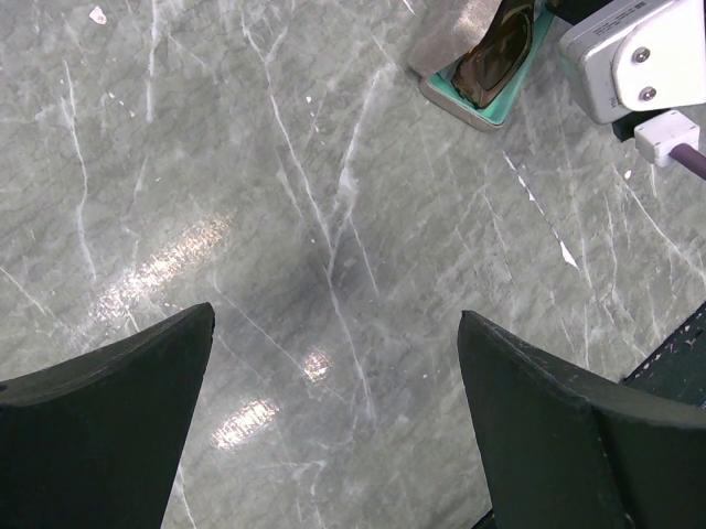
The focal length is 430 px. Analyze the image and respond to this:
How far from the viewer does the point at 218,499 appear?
281mm

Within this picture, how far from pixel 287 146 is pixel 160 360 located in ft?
0.680

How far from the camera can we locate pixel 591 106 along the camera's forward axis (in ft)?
0.622

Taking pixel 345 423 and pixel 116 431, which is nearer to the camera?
pixel 116 431

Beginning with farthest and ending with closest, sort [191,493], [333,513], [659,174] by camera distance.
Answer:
[659,174]
[333,513]
[191,493]

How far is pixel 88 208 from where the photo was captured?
0.856ft

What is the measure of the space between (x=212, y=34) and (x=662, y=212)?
0.374 meters

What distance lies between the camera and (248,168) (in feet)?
0.926

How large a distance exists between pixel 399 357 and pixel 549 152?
19.6cm

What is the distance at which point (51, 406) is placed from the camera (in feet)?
0.229

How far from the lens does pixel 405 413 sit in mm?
309

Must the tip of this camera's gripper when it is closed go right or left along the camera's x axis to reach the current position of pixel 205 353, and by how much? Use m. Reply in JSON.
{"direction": "left", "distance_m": 0.043}

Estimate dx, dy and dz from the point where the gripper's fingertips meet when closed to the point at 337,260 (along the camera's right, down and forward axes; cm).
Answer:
(-0.4, -2.2, 14.7)

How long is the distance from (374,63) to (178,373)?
0.258m

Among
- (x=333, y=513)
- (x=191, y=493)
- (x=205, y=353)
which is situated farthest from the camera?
(x=333, y=513)

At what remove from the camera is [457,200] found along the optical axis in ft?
1.035

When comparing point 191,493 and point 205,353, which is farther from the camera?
point 191,493

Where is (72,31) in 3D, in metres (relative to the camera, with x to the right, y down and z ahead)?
(-0.169, -0.143, 0.258)

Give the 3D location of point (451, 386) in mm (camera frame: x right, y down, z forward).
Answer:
(73, 87, 316)

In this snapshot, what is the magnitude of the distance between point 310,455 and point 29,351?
186 millimetres

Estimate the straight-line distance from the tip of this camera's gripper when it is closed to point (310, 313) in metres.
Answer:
0.146

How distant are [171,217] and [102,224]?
0.041m

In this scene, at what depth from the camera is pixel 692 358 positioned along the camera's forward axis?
36.4 cm

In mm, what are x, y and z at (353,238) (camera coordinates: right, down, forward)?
(1, -20, 298)

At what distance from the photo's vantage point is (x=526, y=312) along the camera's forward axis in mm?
330

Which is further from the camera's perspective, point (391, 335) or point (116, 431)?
point (391, 335)

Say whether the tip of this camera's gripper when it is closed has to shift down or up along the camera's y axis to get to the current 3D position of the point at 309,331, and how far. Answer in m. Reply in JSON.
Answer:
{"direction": "down", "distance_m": 0.026}
